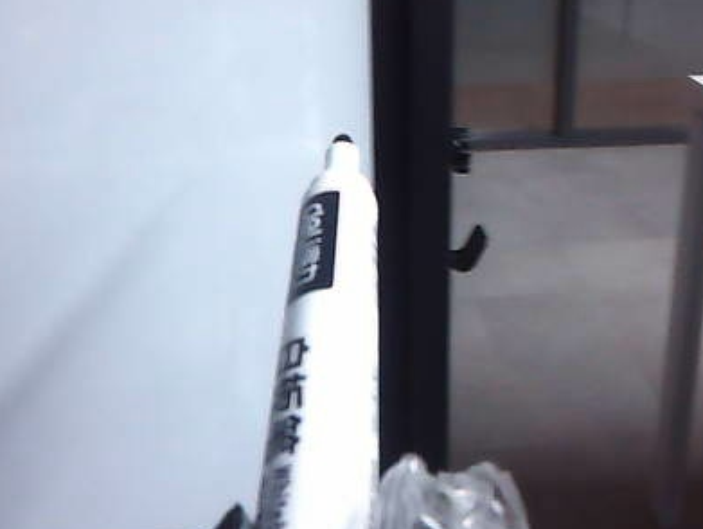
Can you tell if the surface at (689,6) is closer to the camera than the surface at (238,108)?
Answer:
no
I need to know: is the surface at (49,69) nearer the camera than the surface at (556,182) is?
Answer:
yes
depth from camera for the surface at (597,317)
Report lengths in m. Reply in plain English.
Answer:
About 2.08 m.
How far off is the surface at (556,182) from the surface at (689,6)? Report lengths in m. Reply in plain English.
Answer:
Around 0.85 m, point to point.
What distance is the surface at (400,60) from the camera at? Report lengths in m. Reply in plain English.
Answer:
Looks like 0.36 m.
Given 4.3 m, is the surface at (631,89) nearer the camera than that?
Answer:
yes
